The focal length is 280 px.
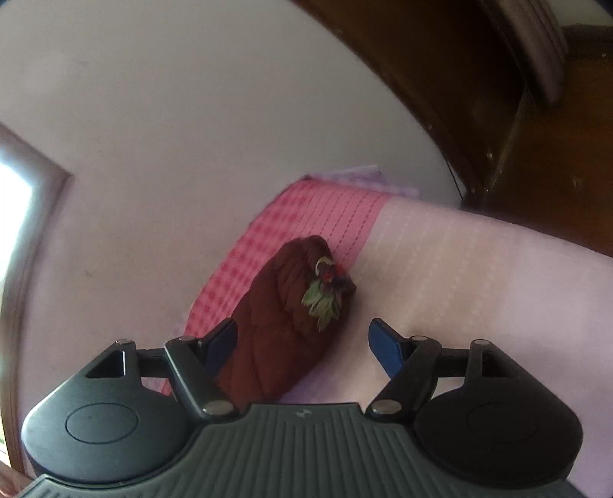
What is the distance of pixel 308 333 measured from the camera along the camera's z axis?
0.199 meters

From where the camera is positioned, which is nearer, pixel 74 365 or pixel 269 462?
pixel 269 462

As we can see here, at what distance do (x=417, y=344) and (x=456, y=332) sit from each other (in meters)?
0.058

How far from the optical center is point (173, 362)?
0.249 feet

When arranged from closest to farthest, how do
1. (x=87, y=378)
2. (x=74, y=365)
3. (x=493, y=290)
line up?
(x=87, y=378)
(x=493, y=290)
(x=74, y=365)

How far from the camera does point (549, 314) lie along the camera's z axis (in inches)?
3.80

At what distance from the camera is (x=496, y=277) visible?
12.9 cm

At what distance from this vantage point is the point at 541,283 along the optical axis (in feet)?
0.347

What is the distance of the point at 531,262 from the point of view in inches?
4.54

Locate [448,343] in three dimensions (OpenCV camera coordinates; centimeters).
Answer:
(7.7, 4.5, 13.6)

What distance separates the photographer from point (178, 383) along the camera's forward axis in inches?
2.65

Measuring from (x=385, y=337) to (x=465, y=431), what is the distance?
0.067 metres

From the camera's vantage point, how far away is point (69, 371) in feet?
1.294

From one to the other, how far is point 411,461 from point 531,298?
114 millimetres

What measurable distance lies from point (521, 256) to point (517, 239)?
0.040 feet

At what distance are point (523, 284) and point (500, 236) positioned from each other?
35 mm

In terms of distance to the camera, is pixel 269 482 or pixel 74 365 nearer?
pixel 269 482

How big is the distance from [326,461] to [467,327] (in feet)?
0.395

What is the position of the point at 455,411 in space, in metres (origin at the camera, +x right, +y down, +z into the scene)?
(0.034, 0.034, 0.052)

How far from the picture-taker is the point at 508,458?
0.113 feet

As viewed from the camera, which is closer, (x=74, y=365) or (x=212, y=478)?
(x=212, y=478)

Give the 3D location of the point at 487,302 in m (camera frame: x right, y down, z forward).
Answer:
(0.095, 0.022, 0.128)

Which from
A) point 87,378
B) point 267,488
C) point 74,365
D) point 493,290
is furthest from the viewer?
point 74,365
